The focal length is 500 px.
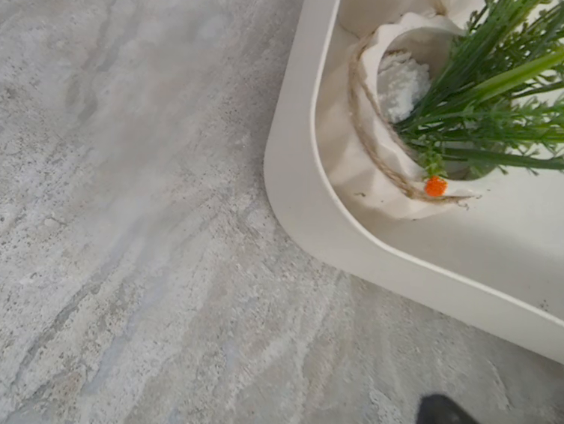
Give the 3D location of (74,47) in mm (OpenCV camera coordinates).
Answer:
(-115, -84, 255)

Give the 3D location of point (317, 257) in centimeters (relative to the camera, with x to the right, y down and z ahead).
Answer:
(1.7, 2.1, 28.5)

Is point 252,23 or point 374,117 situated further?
point 252,23

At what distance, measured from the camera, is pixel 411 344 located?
12.35 inches

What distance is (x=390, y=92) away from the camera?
26.2cm

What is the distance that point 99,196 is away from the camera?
249mm

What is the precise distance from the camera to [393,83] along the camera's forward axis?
0.263 meters

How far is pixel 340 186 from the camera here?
0.837 feet

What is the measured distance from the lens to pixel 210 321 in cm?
26.4

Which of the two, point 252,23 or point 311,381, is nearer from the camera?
point 311,381

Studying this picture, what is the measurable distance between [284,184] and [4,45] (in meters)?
0.164

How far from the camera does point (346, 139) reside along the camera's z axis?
23.9 cm

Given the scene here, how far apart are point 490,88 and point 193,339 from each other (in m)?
0.171

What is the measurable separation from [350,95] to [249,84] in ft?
0.279

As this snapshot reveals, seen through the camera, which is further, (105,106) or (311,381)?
(311,381)

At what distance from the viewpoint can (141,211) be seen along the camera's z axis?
0.257 metres

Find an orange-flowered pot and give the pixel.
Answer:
(383, 110)

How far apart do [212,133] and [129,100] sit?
0.164 feet
